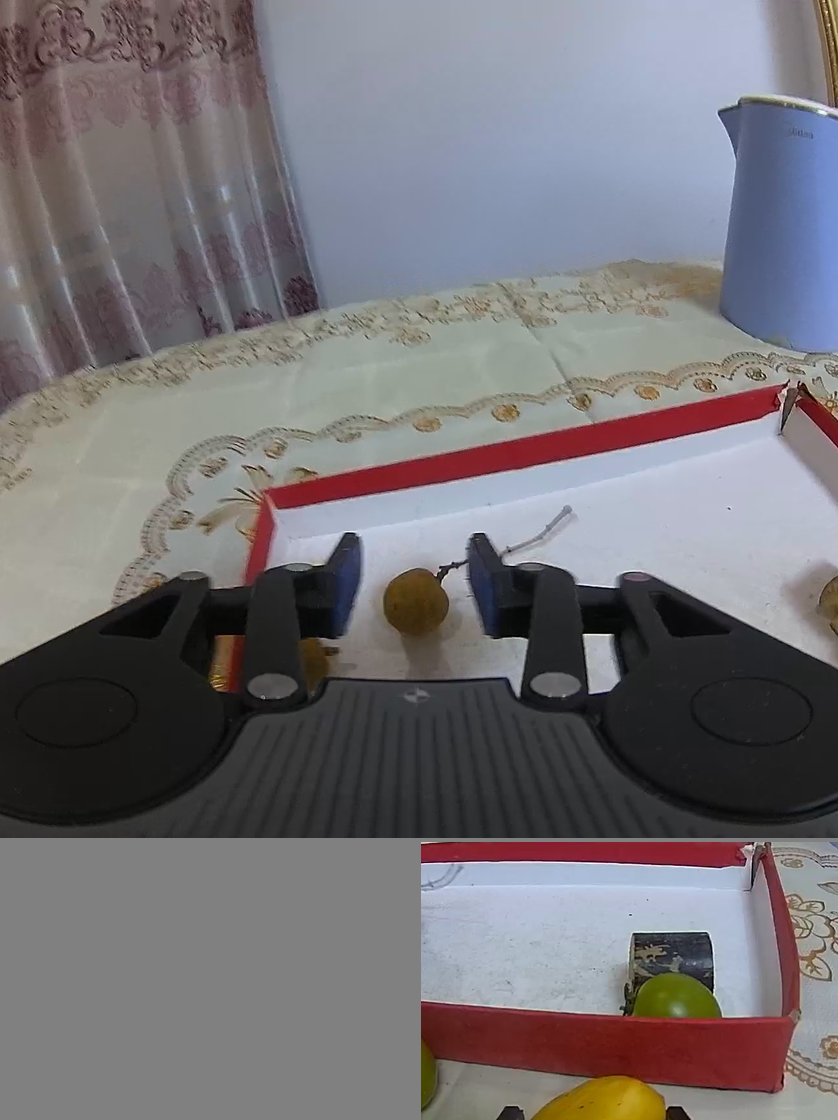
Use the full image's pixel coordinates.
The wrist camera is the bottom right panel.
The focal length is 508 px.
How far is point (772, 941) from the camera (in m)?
0.24
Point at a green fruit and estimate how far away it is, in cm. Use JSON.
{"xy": [676, 1000], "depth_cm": 18.1}
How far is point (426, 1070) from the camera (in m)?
0.18
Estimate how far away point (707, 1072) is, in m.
0.18
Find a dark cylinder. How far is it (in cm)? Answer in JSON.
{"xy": [672, 957], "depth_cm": 20.4}
